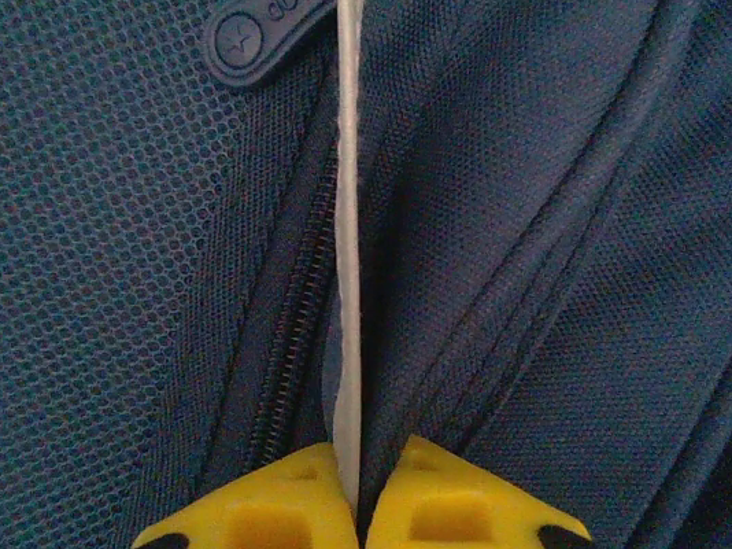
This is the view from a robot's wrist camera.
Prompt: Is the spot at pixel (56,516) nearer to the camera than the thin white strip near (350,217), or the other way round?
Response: The nearer one is the thin white strip near (350,217).

